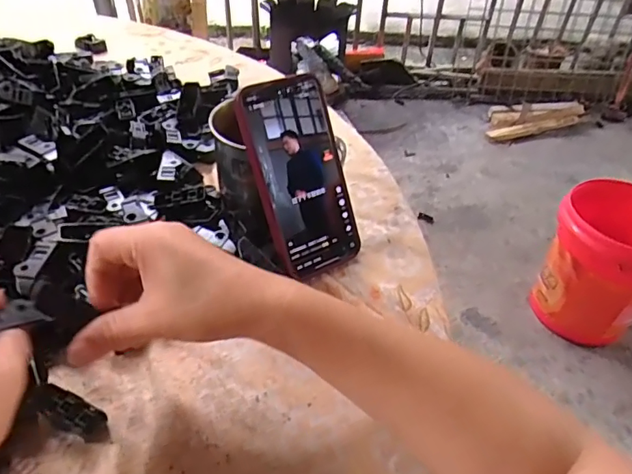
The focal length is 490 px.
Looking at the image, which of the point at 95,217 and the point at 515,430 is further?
the point at 95,217

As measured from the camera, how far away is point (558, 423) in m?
0.29

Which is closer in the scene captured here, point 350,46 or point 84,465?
point 84,465

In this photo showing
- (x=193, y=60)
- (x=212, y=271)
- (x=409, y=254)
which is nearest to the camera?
(x=212, y=271)

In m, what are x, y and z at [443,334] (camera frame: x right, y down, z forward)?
(0.100, 0.077, 0.382)

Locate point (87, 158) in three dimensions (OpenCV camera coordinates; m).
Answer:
(-0.214, -0.074, 0.458)

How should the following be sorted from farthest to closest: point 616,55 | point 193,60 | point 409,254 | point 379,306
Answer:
1. point 616,55
2. point 193,60
3. point 409,254
4. point 379,306

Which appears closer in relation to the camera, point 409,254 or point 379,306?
point 379,306

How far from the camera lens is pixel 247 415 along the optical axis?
0.32 metres

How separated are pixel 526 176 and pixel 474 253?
0.998ft

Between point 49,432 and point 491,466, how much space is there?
268 mm

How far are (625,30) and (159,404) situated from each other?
4.920ft

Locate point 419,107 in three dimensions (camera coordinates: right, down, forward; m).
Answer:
(0.374, -0.469, 1.762)

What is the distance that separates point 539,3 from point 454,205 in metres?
0.65

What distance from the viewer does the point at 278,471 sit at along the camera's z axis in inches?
11.78

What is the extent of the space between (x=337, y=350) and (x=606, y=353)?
118.3 cm

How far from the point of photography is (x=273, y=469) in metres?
0.30

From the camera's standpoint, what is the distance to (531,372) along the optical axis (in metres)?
1.16

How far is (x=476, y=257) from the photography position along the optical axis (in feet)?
4.56

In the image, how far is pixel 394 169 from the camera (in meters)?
1.66

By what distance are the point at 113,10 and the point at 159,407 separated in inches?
70.85

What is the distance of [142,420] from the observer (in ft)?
1.04

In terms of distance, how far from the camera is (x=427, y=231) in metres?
1.47
